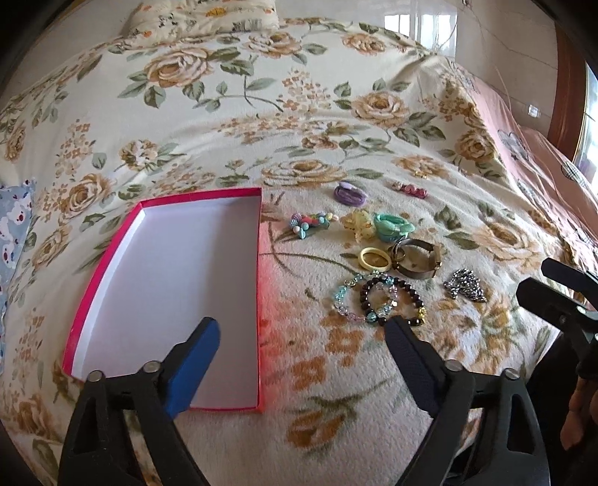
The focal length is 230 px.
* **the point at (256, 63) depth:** 432mm
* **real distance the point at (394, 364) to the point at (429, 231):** 201mm
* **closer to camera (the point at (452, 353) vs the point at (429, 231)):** the point at (452, 353)
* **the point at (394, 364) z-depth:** 162mm
